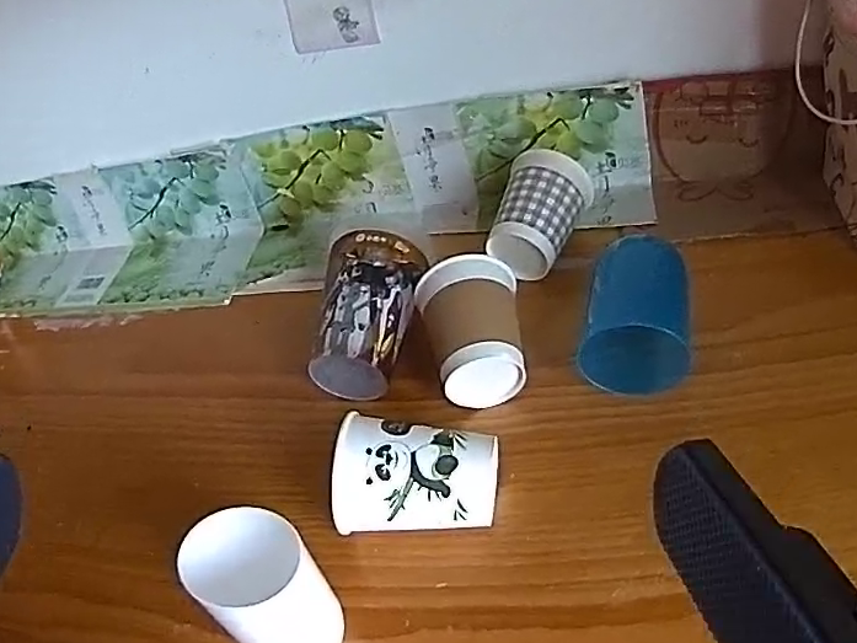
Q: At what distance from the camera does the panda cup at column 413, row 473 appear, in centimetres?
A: About 39 centimetres.
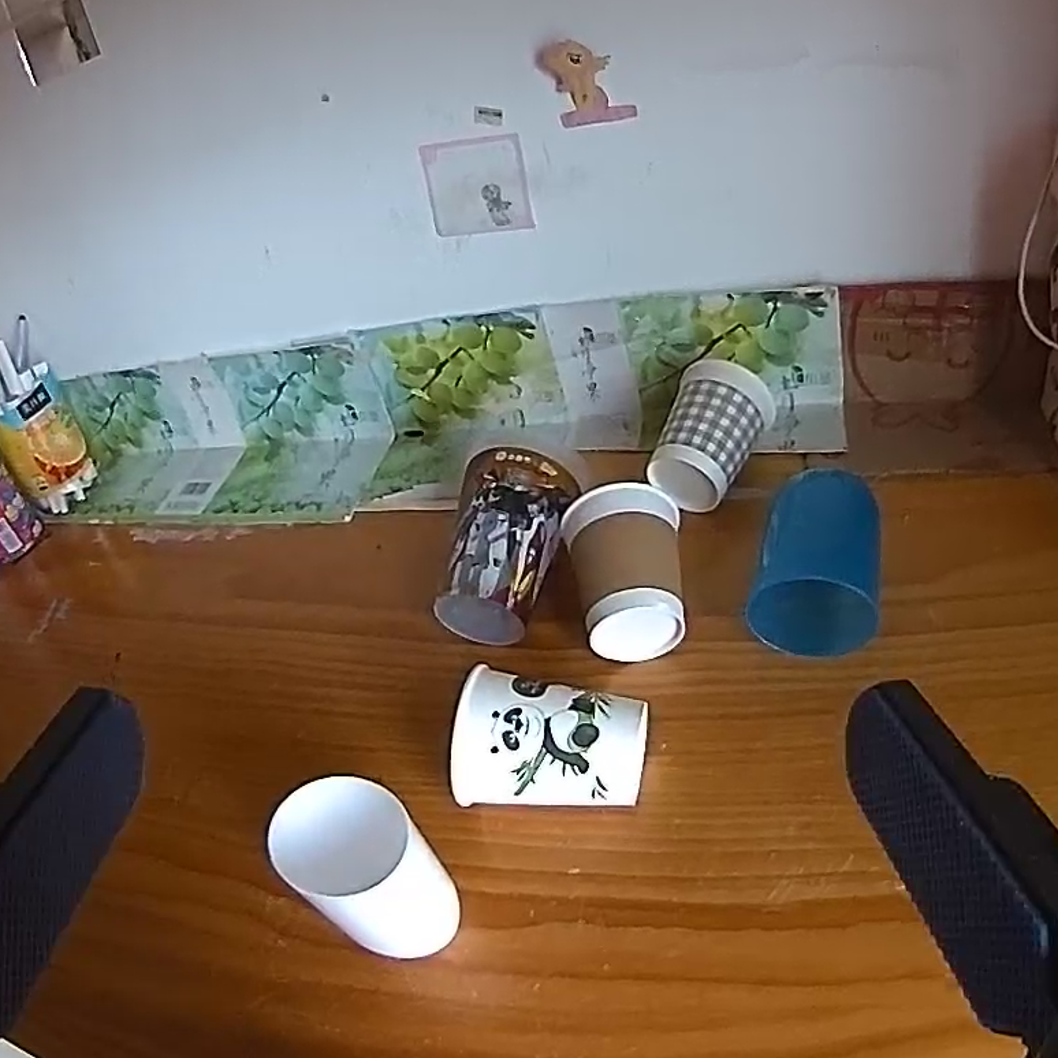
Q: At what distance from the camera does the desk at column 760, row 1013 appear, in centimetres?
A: About 29 centimetres.
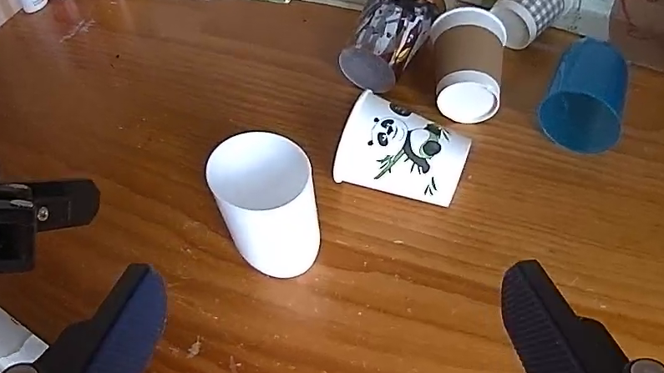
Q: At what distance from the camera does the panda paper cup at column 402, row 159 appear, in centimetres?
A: About 35 centimetres.
